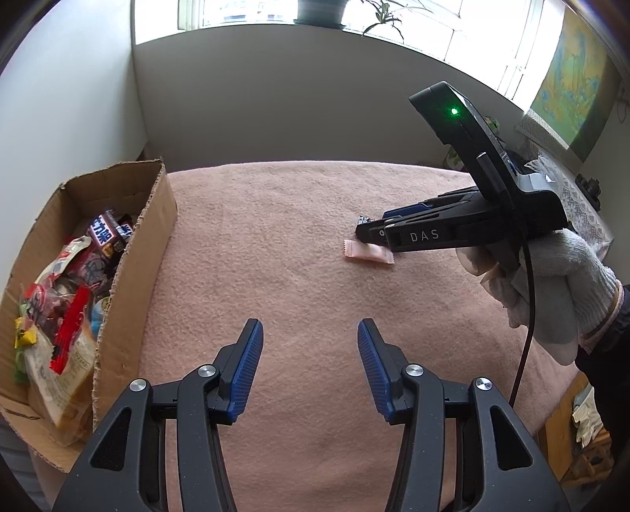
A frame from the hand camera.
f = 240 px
<question>the depth at the pink cloth at [275, 236]? No need to be exact.</question>
<answer>22 cm</answer>
<question>Compute the depth of the cardboard box at [157, 220] in camera coordinates. No need to be exact.</question>
<answer>17 cm</answer>
<question>How much is the distance from the cardboard box at [157, 220] to the pink cloth at [275, 236]? No need to be exact.</question>
<answer>11 cm</answer>
